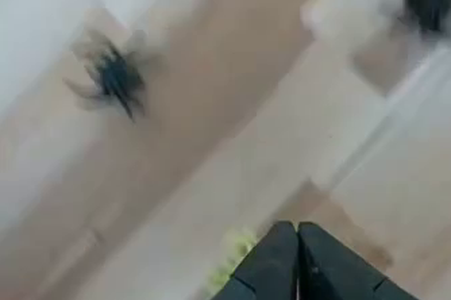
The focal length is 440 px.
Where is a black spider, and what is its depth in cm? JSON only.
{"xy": [111, 64], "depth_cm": 16.5}
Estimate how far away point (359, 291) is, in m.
0.07
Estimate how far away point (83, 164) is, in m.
0.17
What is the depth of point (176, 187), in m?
0.16
